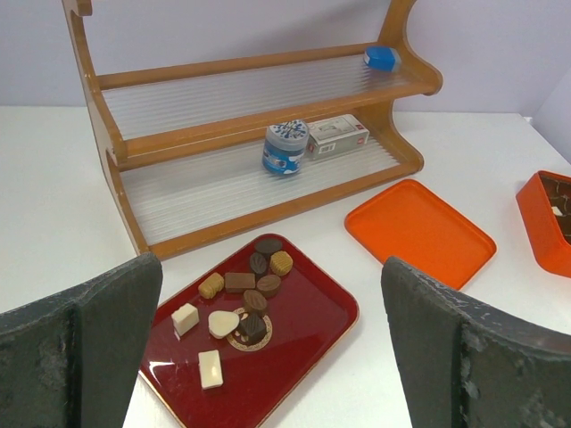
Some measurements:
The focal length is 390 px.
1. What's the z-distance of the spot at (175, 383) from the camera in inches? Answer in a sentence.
I'd say 15.6 in.
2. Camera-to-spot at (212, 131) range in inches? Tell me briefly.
About 17.2 in from the camera.
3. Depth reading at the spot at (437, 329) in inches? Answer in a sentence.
I'd say 3.7 in.
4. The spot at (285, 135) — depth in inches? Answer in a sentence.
It's 22.3 in away.
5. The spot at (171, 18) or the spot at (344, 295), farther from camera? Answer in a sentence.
The spot at (171, 18) is farther.
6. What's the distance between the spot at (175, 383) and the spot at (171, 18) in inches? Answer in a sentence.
It comes to 20.3 in.
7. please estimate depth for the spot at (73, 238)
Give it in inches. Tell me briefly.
Roughly 19.3 in from the viewpoint.
